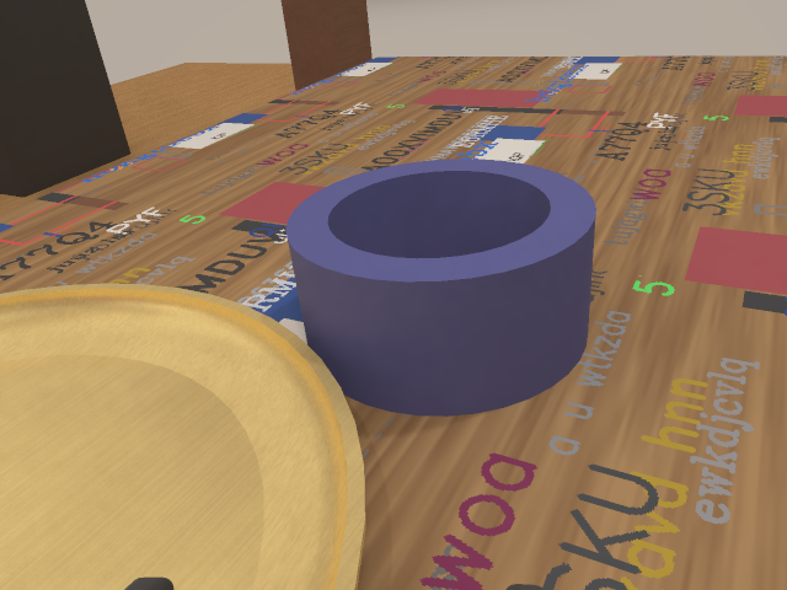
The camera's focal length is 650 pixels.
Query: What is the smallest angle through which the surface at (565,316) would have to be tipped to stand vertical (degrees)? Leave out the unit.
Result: 0
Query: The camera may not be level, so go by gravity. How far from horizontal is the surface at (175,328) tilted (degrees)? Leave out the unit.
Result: 26
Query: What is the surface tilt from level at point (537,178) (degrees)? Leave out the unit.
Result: 1
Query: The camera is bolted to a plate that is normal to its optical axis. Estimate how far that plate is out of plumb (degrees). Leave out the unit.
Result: 30
